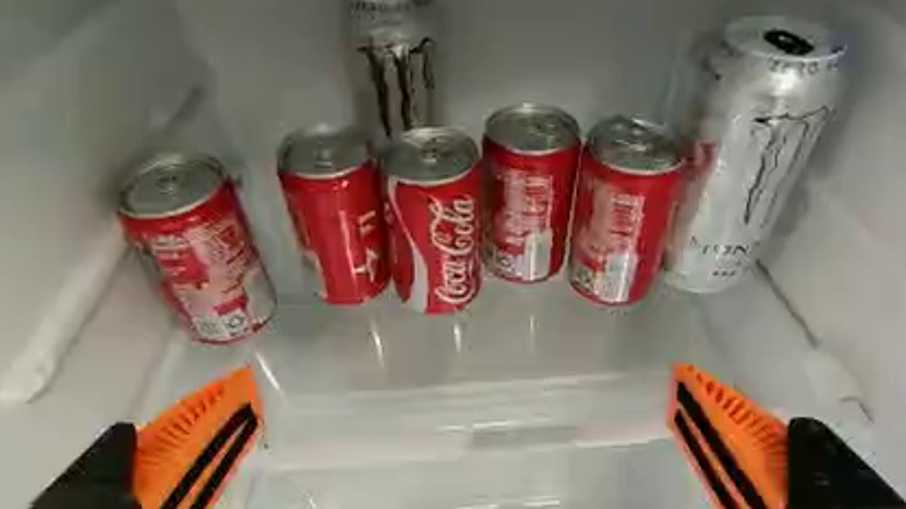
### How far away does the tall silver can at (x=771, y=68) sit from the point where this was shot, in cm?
24.2 cm.

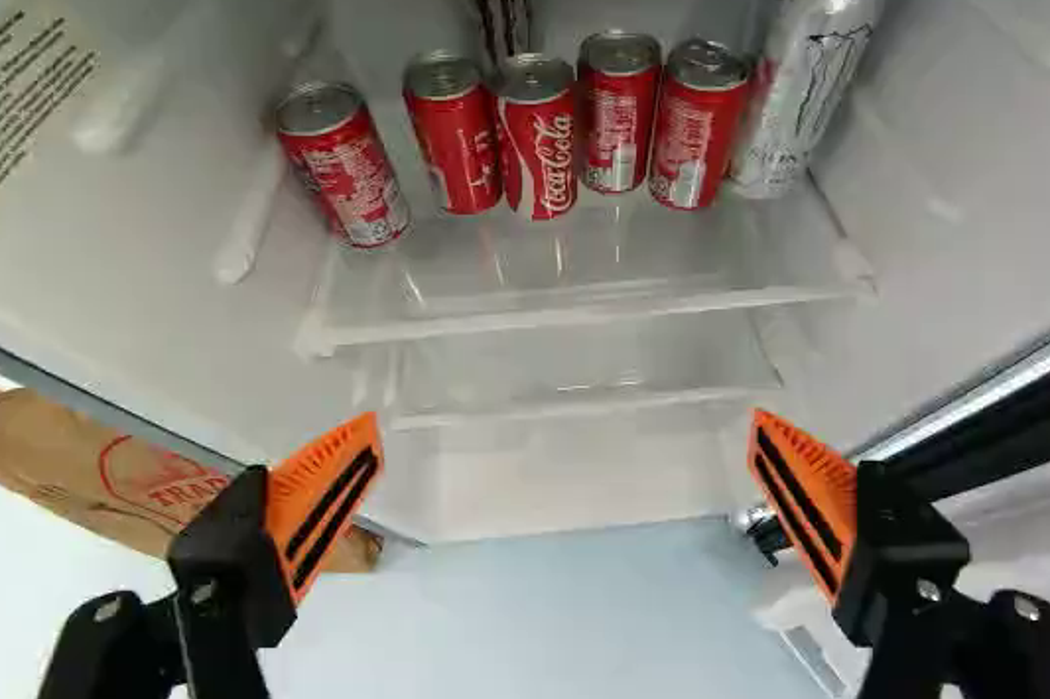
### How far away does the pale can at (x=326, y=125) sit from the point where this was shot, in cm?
28.2 cm.

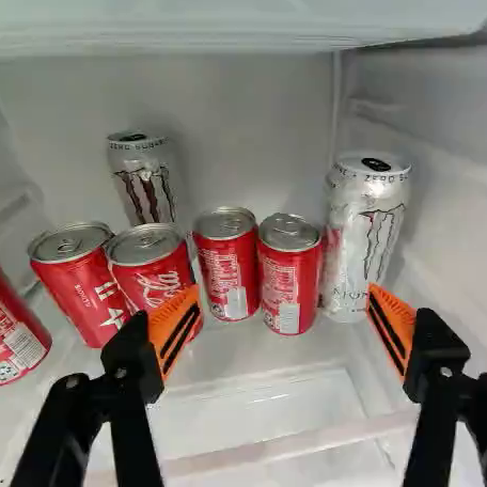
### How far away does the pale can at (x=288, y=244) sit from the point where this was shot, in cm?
19.7 cm.

